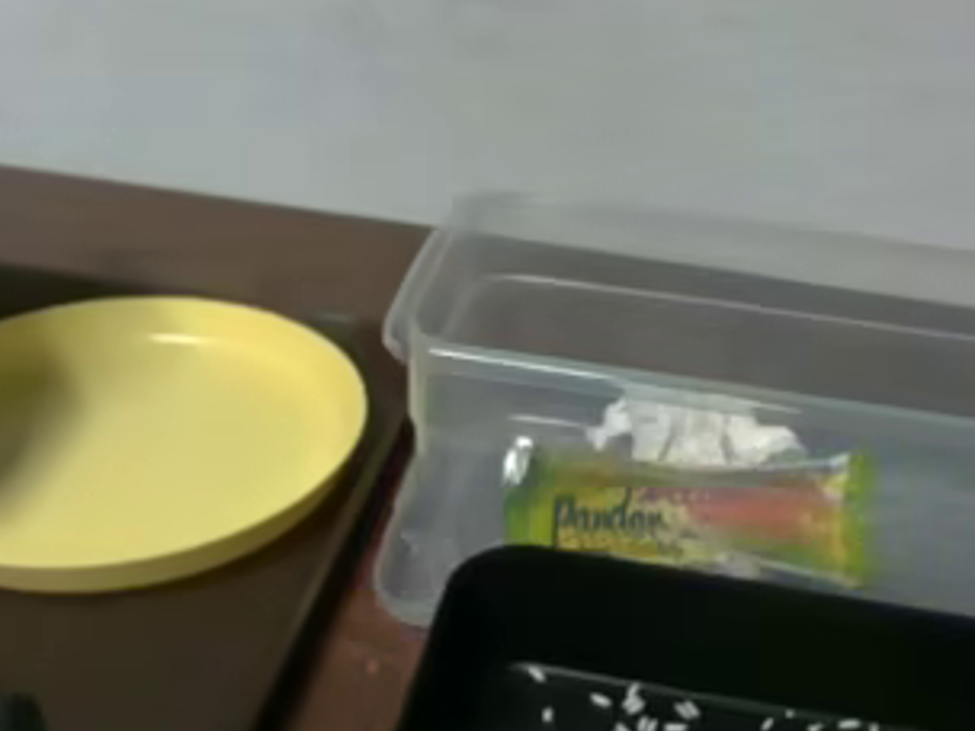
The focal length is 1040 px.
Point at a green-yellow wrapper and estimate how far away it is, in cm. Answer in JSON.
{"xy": [771, 520], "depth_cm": 36.0}
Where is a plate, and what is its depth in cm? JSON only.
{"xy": [165, 411], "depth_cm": 42.0}
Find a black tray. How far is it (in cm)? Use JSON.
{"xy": [787, 658], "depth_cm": 30.6}
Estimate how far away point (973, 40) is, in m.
0.519
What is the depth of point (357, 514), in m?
0.375
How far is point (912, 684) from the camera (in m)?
0.302
